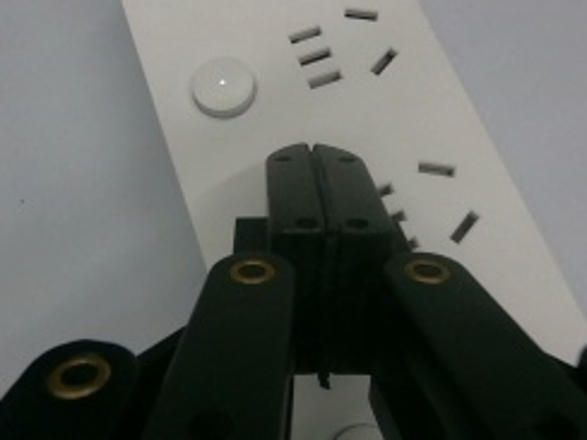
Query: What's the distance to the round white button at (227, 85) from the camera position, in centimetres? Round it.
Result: 12 cm
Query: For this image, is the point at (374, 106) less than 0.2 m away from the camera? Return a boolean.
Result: true
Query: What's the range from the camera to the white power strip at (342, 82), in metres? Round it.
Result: 0.12 m
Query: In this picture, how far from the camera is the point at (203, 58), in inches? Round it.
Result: 5 in
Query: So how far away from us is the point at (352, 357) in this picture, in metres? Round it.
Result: 0.09 m
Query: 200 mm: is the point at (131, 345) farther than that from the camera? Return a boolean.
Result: false
